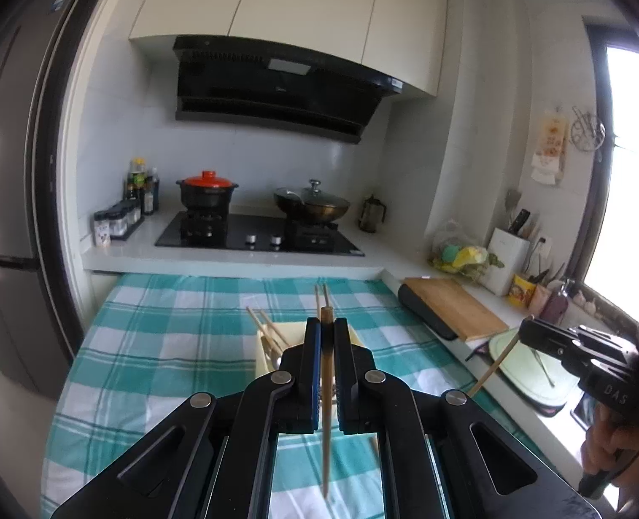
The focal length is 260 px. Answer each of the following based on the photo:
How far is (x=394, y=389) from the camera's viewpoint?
72 mm

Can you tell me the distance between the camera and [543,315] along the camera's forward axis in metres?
0.703

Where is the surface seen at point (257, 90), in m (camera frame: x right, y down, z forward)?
(-0.259, -0.700, 0.898)

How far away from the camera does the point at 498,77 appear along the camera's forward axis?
28.30 inches

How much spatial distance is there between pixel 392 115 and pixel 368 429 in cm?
148.7

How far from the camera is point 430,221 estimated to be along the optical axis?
1012 millimetres

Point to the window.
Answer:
(626,149)

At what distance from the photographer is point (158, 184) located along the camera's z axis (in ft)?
3.342

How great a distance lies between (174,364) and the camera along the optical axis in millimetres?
416

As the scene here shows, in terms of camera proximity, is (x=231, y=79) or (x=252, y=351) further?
(x=231, y=79)

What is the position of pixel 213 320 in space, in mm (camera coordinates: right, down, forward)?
(-248, 143, 563)

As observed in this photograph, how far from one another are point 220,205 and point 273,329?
67.5 centimetres

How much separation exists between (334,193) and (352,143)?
0.291 metres

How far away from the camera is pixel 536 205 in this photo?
0.797 metres

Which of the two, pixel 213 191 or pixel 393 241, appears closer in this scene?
pixel 213 191

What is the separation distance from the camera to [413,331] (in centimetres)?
68.0

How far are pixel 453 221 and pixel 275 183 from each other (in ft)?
2.818

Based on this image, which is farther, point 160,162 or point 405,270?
point 160,162
